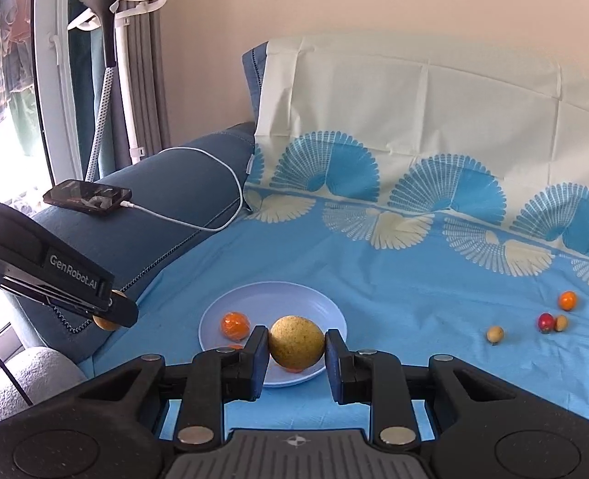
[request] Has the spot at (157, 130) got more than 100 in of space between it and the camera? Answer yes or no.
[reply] No.
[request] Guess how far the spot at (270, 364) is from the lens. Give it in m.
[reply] 0.41 m.
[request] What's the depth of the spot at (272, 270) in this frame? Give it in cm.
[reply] 59 cm.
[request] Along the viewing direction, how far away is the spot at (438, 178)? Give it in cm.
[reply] 70 cm.
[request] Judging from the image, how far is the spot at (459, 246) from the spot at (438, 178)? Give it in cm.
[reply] 16 cm.
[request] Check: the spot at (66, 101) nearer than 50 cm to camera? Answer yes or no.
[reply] No.
